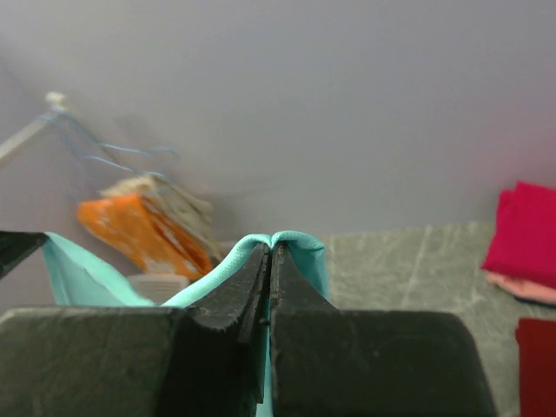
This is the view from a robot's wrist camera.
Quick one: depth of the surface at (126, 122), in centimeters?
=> 83.9 centimeters
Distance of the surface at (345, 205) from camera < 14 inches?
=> no
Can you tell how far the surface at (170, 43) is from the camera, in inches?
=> 26.0 inches
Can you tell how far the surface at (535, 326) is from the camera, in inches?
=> 21.2 inches
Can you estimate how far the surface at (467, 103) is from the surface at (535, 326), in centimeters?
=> 38.1 centimeters
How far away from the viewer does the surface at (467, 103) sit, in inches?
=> 23.1 inches
